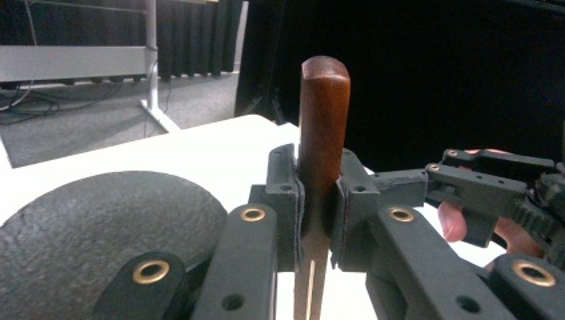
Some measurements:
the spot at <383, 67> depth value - 103.2 cm
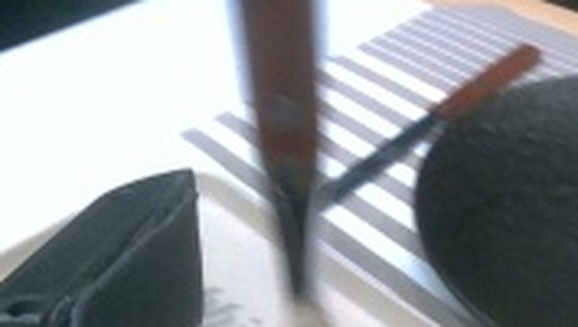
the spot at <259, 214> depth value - 33.8 cm
